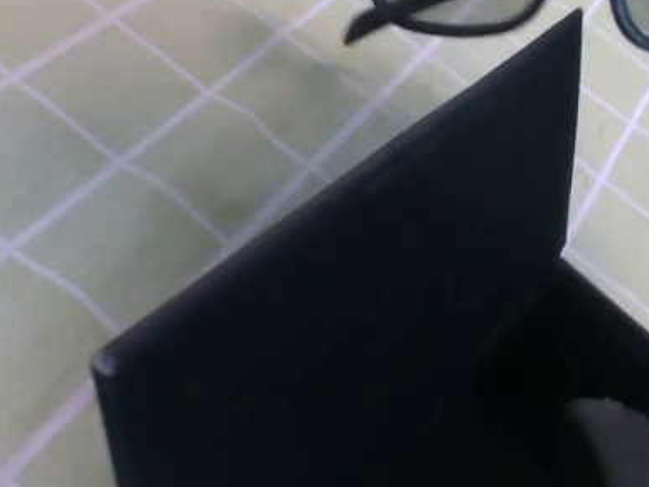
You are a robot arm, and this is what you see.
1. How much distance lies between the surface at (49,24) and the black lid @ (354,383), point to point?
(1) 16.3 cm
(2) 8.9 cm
1
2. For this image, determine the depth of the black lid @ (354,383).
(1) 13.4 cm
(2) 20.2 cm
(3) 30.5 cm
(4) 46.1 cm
2
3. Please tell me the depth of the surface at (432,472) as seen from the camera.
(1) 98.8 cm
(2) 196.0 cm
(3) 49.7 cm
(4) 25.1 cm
4
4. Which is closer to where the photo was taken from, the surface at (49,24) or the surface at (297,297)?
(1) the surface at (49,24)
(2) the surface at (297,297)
2
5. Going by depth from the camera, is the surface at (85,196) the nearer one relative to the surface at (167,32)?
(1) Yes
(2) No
1
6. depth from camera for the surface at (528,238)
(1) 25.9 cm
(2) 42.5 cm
1
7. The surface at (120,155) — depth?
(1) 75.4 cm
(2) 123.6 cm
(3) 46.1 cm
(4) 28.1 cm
4
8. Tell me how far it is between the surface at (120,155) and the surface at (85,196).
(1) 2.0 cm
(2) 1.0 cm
1
